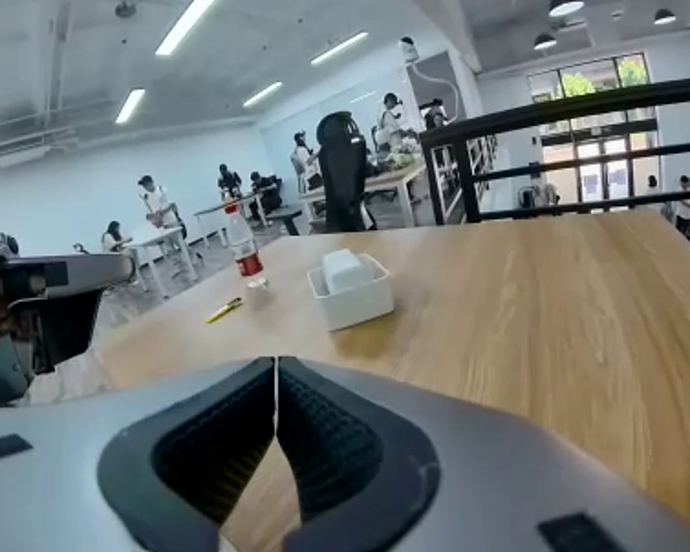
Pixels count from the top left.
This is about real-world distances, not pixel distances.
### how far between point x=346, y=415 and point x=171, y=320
Just about 0.69 meters.

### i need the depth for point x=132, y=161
Its depth is about 4.00 meters.

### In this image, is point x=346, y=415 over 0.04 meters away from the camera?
yes

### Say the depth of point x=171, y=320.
Estimated at 0.61 meters.

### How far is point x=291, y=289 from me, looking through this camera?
0.64 meters, roughly.

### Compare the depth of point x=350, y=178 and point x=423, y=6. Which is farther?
Probably point x=423, y=6.

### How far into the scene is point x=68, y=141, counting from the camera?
Its depth is about 2.99 meters.

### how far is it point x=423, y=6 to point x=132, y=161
Around 5.38 meters, point to point.

